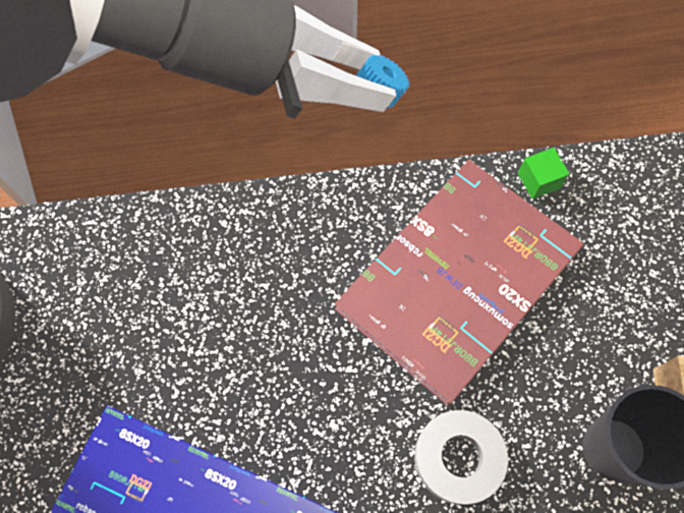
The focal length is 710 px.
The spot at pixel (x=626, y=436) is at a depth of 56.8 cm.
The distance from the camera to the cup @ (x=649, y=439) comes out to 55.5 cm.
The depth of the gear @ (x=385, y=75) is 44.2 cm.
